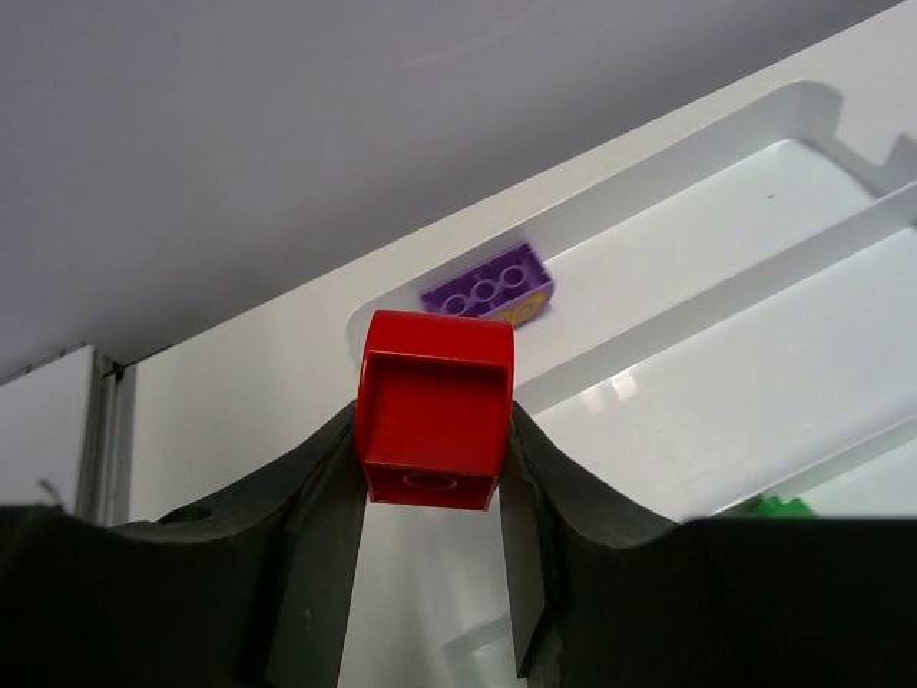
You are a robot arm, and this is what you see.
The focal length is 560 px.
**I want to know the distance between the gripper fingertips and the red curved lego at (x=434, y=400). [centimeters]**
2.7 cm

